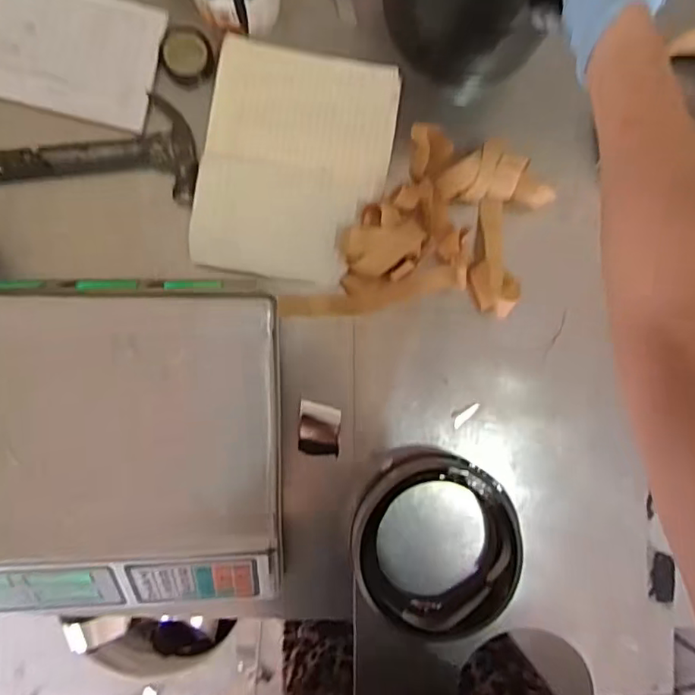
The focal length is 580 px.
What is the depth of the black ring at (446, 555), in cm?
61.2
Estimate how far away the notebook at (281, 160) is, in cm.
61.6
